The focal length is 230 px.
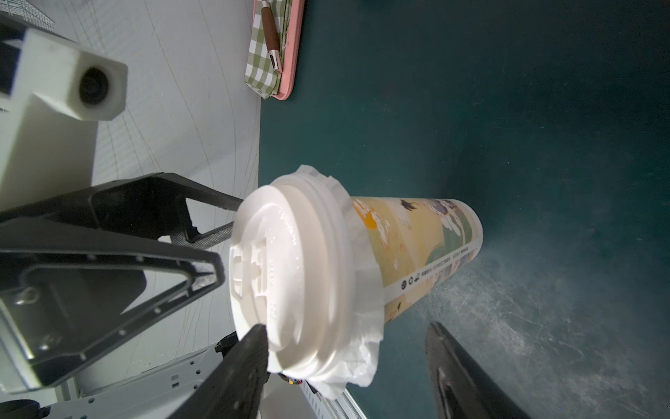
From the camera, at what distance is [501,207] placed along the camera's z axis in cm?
19.9

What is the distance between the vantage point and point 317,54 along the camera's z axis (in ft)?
1.271

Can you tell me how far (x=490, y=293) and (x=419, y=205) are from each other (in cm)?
11.8

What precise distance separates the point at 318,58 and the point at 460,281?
0.368m

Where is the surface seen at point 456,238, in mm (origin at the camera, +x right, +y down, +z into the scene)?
(82, 21, 163)

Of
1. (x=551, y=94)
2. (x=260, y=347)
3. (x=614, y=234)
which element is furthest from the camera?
(x=551, y=94)

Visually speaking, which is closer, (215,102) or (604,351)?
(604,351)

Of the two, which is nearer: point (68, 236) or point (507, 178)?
point (68, 236)

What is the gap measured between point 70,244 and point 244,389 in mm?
84

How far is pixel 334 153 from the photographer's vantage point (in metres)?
0.367

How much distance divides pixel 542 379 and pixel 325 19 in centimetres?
47.6

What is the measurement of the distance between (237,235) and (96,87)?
0.324ft

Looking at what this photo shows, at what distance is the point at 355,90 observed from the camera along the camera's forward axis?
0.324m

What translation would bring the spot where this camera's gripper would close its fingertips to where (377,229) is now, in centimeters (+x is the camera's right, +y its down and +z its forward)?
(1.8, -4.0, 1.7)

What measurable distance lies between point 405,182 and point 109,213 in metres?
0.252

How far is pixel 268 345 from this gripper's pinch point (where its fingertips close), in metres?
0.030

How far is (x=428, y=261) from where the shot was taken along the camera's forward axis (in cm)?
13.3

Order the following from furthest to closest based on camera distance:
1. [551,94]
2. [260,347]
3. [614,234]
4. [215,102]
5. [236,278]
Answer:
[215,102] → [551,94] → [614,234] → [236,278] → [260,347]

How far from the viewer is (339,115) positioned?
13.90 inches

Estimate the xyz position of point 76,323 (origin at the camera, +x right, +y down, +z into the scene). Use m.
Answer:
(-0.106, 0.044, 0.095)

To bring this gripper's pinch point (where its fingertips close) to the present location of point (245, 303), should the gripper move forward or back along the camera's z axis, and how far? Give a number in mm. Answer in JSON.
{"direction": "forward", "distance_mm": 22}

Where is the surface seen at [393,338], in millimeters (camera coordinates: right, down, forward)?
(69, 154, 294)

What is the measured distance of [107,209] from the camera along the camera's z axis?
0.450 ft

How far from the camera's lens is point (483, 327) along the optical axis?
21.5 centimetres

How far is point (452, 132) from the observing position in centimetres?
22.7

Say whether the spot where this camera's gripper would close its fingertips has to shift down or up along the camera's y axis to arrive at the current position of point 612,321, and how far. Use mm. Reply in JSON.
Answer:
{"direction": "down", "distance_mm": 20}

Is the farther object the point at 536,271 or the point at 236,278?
the point at 536,271
